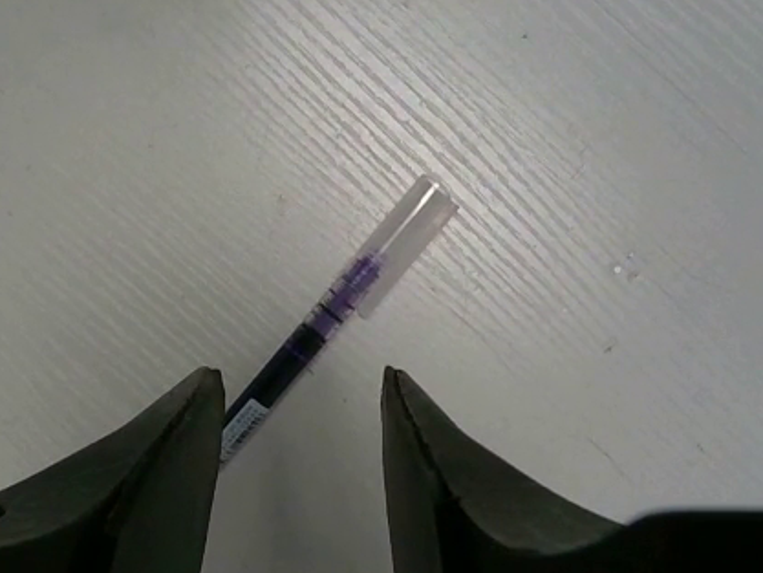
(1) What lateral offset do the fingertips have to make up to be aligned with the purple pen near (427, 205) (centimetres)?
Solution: right 3.5 centimetres
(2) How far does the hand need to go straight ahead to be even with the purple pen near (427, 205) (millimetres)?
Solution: ~79 millimetres
